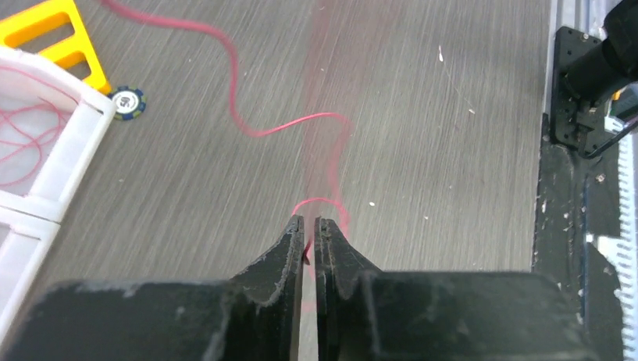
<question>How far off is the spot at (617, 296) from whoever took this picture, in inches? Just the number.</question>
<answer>14.5</answer>
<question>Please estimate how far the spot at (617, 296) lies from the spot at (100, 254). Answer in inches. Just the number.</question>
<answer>21.1</answer>
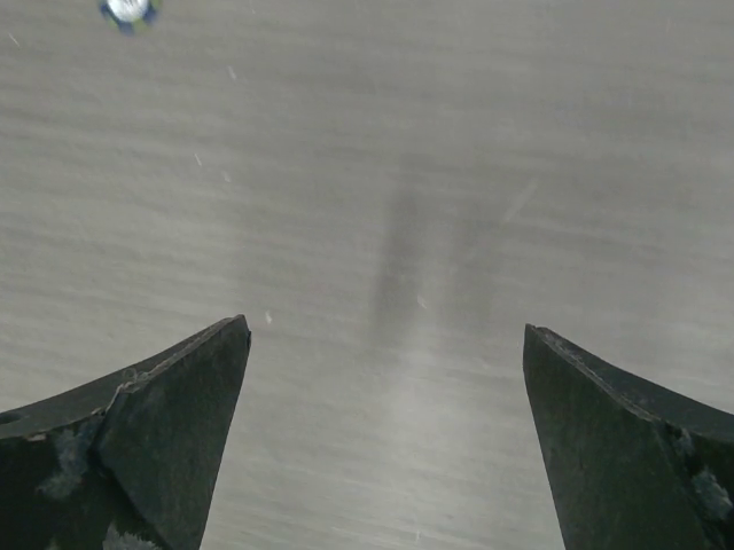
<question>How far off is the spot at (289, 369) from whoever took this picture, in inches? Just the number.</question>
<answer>12.2</answer>
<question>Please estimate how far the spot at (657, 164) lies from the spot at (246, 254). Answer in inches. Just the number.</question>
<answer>9.7</answer>
